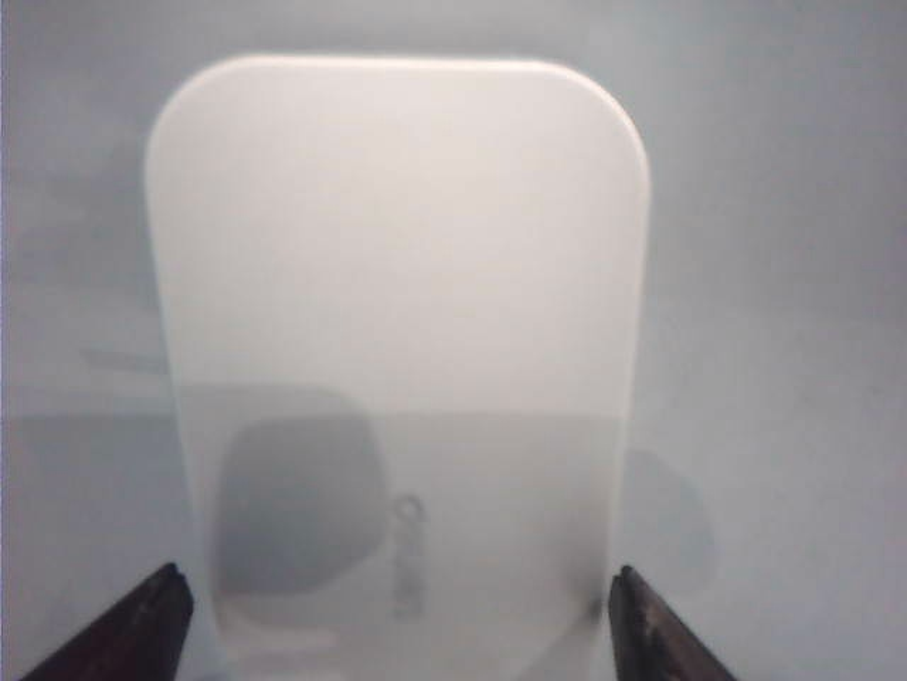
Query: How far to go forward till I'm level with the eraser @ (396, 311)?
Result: Still 0.018 m.
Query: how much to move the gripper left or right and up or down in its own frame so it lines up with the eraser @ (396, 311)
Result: It's 0.001 m left and 0.037 m up.
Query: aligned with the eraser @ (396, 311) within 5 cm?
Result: yep
